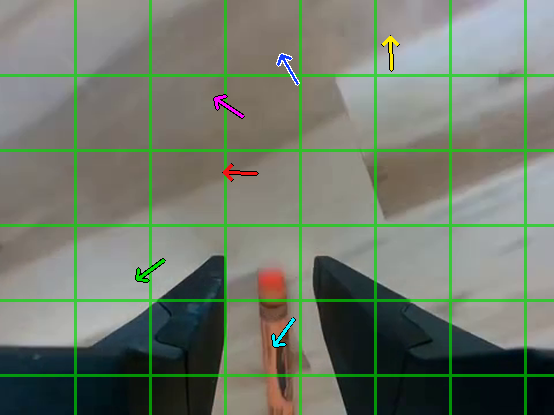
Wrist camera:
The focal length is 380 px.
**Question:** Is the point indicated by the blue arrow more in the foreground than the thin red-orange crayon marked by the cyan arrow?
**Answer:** Yes.

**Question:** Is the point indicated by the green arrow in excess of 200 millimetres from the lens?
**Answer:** No.

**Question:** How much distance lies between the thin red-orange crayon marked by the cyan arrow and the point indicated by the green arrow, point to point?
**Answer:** roughly 49 millimetres

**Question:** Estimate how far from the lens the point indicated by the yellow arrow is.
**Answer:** Estimated at 94 millimetres.

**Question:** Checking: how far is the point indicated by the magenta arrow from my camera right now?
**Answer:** Maybe 96 millimetres.

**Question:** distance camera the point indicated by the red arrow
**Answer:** It's 103 millimetres away.

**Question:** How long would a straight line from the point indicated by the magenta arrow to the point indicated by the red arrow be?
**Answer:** That's roughly 20 millimetres.

